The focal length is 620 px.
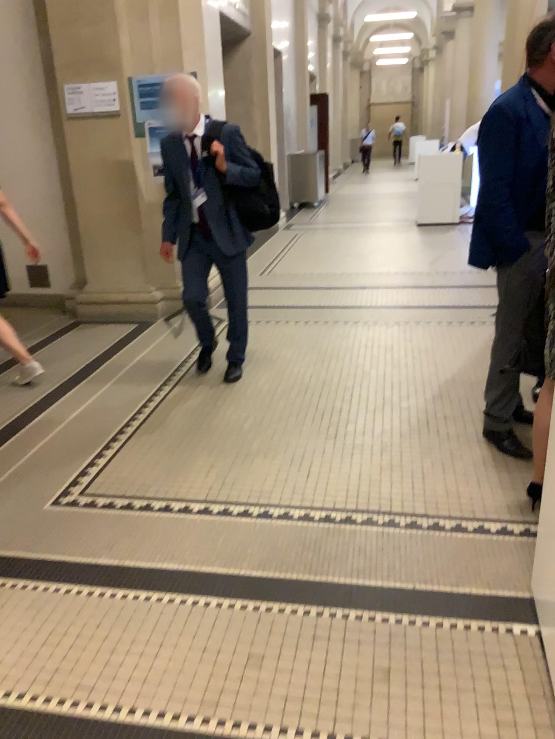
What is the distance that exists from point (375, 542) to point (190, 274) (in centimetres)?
199

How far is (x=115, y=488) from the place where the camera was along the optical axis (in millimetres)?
2652

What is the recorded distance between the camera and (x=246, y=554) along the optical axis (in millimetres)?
2211

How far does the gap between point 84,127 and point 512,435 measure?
3865 millimetres

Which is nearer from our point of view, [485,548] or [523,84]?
[485,548]

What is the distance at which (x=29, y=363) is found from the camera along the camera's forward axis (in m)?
4.02

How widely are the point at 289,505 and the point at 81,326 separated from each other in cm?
306

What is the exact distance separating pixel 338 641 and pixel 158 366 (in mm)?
2529

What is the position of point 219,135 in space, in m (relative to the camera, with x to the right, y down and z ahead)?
(-0.31, -1.23, 3.36)

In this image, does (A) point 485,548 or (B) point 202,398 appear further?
(B) point 202,398

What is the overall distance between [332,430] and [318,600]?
1.21 metres

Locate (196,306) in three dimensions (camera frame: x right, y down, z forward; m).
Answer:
(-0.48, -0.33, 3.72)

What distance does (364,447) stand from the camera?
2.91 m

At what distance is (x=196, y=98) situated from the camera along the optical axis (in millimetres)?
3344

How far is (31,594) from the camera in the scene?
2059mm

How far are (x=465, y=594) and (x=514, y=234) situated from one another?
144cm

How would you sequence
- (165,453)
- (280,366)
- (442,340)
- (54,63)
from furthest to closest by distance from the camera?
(54,63)
(442,340)
(280,366)
(165,453)

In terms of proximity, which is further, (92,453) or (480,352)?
(480,352)

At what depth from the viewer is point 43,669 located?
1.74m

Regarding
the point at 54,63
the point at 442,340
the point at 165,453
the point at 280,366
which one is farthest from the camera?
the point at 54,63

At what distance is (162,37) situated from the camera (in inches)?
183

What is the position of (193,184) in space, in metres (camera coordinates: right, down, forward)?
(-0.45, -0.97, 3.38)

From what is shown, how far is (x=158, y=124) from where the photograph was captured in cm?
432
